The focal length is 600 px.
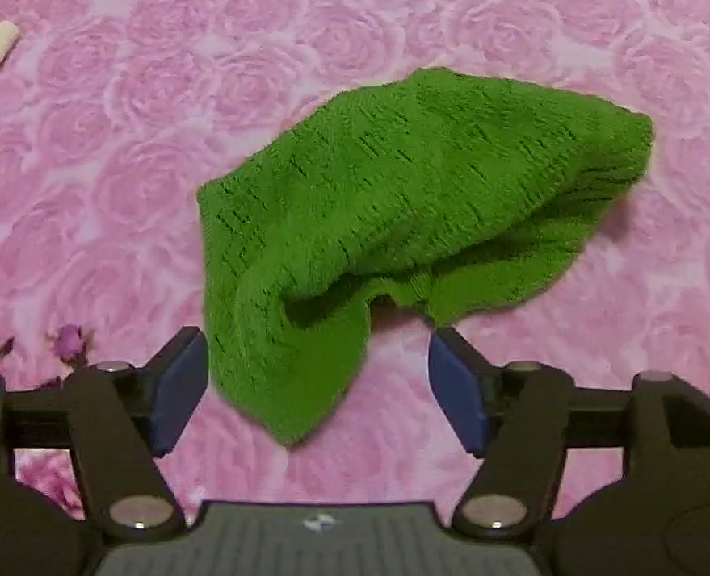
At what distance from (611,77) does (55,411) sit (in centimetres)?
67.6

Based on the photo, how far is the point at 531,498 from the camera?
6.9 centimetres

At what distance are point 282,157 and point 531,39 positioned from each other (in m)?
0.345

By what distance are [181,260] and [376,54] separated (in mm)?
317

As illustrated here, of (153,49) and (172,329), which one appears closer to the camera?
(172,329)

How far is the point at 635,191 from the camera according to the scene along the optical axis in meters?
0.552

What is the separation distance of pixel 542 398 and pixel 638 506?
1.30 inches

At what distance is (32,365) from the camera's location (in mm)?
482

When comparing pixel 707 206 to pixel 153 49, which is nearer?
pixel 707 206

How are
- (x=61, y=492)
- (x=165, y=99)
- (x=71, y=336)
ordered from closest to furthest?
(x=61, y=492)
(x=71, y=336)
(x=165, y=99)

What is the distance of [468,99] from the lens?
0.484 m

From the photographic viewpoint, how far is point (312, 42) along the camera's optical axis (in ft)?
2.137

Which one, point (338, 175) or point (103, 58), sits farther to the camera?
point (103, 58)

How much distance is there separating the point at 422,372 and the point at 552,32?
17.35 inches

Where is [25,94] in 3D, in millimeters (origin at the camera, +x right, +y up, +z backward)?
(-407, 228, -635)

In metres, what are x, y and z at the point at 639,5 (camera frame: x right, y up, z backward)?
(0.379, 0.352, -0.659)

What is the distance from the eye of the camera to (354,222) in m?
0.448

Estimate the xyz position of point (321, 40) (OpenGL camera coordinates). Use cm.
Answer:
(-3.8, 28.4, -65.3)

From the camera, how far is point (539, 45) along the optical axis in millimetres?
635

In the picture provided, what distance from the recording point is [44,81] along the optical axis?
2.120ft

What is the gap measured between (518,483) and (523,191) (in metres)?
0.425

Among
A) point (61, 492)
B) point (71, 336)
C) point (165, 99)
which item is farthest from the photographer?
point (165, 99)

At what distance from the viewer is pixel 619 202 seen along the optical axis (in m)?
0.547
